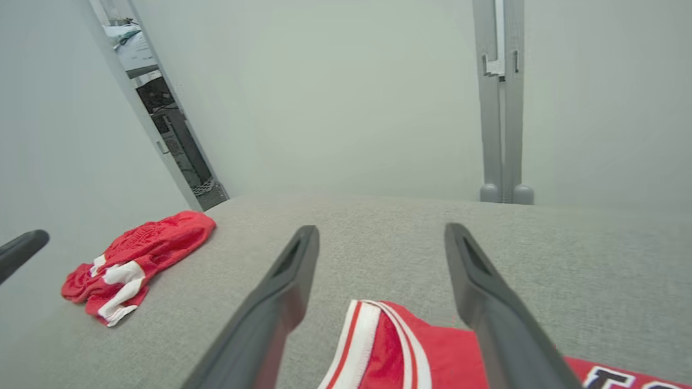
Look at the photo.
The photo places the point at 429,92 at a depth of 65.6 centimeters.
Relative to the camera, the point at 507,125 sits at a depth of 60.9 centimeters.
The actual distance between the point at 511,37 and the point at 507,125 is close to 15.8 centimeters.
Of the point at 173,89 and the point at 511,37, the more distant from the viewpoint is the point at 173,89.
